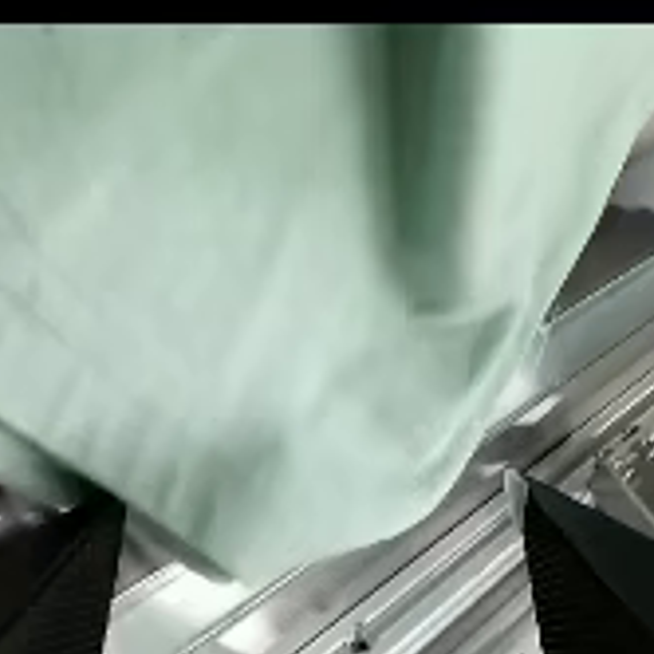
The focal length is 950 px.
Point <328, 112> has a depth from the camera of 154 millimeters.
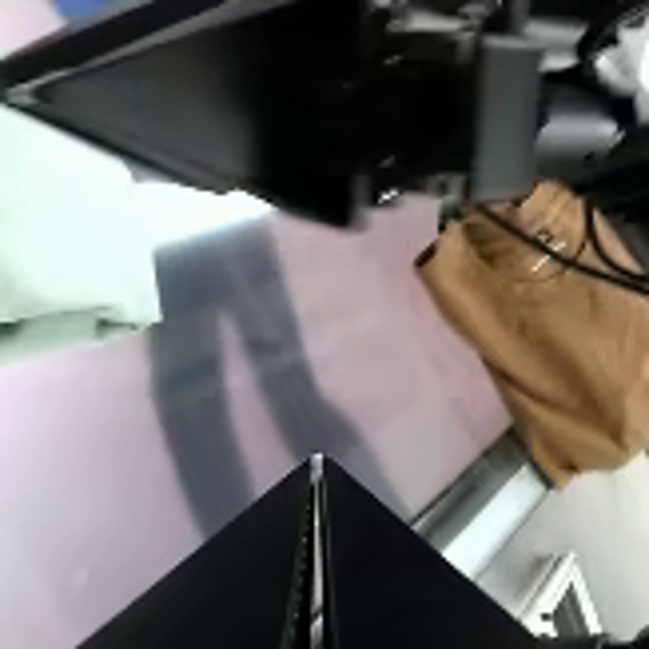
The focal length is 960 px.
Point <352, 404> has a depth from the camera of 700 millimeters.
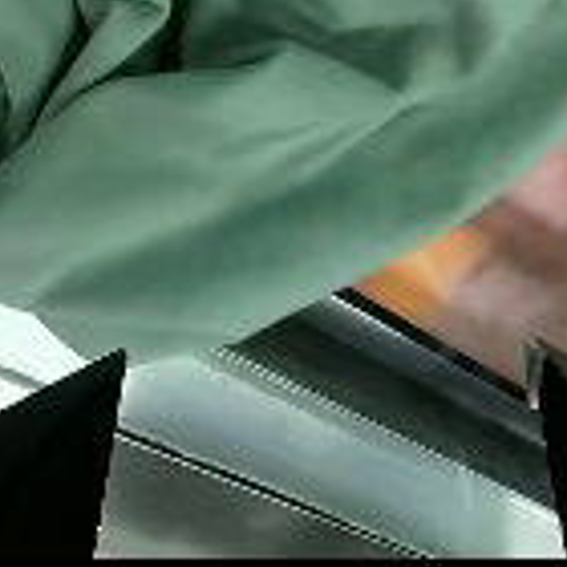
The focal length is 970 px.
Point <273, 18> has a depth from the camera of 243 millimeters.
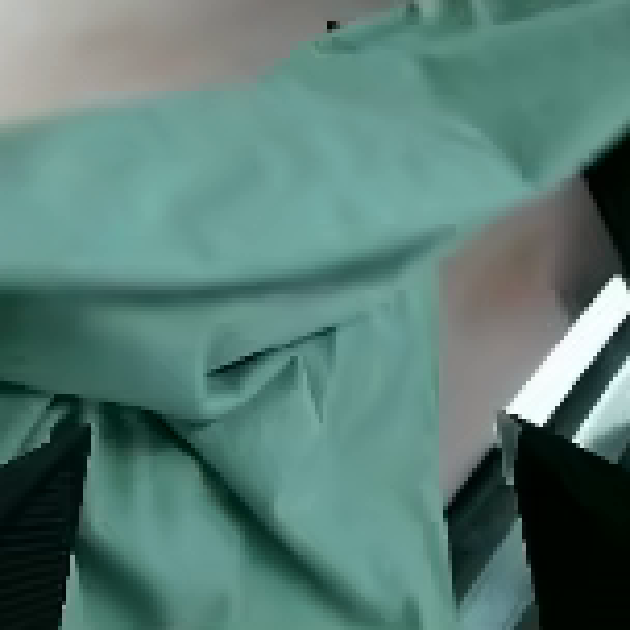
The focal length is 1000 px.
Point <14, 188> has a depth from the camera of 382 millimeters.
